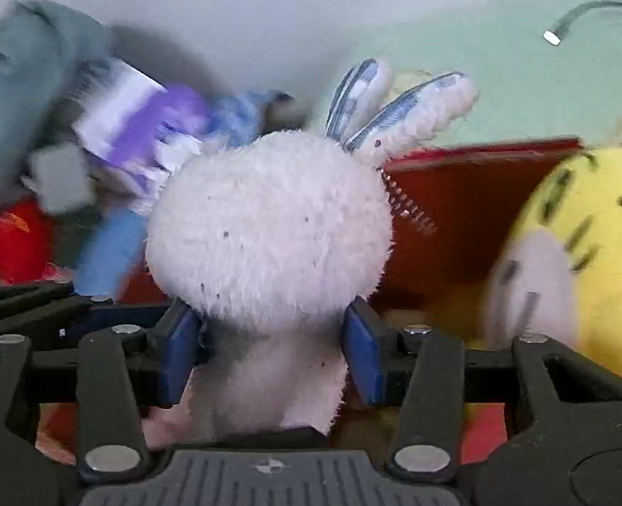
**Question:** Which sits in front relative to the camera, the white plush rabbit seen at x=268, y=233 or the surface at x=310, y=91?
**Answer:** The white plush rabbit seen at x=268, y=233.

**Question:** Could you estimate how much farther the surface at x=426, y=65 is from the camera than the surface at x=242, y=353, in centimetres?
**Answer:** 41.5 cm.

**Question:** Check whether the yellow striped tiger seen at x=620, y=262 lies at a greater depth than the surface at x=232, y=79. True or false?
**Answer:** False.

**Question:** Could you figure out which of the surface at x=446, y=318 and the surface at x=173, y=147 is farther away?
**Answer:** The surface at x=173, y=147.

